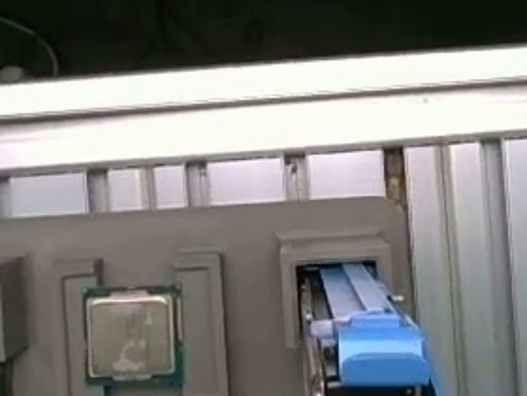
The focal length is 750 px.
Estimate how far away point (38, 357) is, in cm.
28.6
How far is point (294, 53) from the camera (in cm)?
112.3
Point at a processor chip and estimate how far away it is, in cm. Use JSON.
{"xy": [132, 342], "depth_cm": 27.7}
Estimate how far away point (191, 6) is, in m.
1.122
